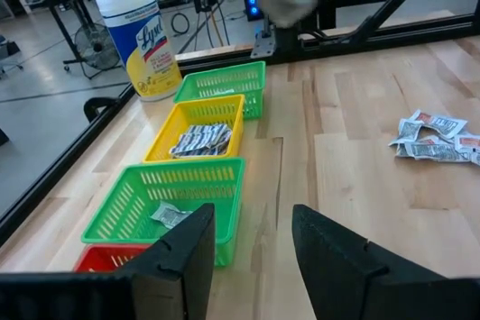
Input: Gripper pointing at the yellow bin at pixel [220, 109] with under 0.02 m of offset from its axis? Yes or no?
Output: no
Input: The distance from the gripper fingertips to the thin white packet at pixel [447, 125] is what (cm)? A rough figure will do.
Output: 38 cm
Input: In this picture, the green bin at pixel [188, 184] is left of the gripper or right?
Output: left
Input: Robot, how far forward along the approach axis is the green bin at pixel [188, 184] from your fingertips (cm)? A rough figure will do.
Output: 23 cm
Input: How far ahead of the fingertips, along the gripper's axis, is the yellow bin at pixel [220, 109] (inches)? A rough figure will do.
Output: 15 in
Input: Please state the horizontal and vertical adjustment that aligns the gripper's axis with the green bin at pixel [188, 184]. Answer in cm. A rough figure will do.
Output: left by 6 cm, then down by 9 cm
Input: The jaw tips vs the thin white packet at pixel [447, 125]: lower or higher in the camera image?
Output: lower
